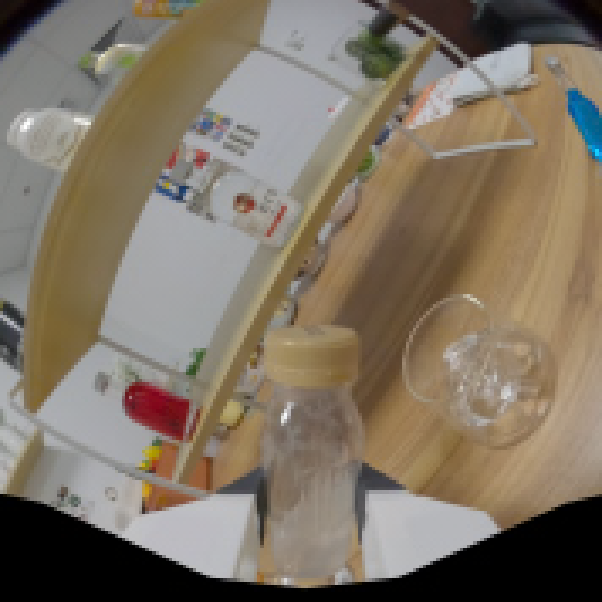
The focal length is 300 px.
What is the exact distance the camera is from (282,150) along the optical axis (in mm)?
1849

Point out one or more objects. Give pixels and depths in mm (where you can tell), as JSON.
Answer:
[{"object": "wooden table", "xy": [485, 231], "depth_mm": 244}, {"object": "clear plastic bottle", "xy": [312, 451]}, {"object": "tan screw cap", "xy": [312, 350], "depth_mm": 89}, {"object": "white packet", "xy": [492, 76]}, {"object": "clear acrylic stand", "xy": [475, 130]}, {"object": "round clear glass", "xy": [481, 373]}]

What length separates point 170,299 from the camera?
1961 millimetres

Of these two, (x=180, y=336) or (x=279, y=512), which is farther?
(x=180, y=336)

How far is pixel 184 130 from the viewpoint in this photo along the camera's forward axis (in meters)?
0.301

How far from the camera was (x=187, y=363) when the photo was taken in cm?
192.3

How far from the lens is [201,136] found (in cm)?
171.0

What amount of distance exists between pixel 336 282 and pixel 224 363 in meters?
0.338

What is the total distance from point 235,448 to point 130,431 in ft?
2.647

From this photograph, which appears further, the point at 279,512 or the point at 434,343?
the point at 434,343

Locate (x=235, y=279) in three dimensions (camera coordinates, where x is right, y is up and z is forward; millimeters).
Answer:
(-459, 157, 2024)

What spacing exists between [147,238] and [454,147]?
196.3cm

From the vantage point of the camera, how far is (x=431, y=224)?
0.335 meters

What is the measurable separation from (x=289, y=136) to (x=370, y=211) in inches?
64.39

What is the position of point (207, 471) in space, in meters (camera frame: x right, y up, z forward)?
(-0.256, -0.459, 0.677)

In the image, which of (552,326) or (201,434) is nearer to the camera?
(552,326)

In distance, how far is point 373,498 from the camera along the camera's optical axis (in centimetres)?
8.1

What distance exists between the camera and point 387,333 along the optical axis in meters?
0.324
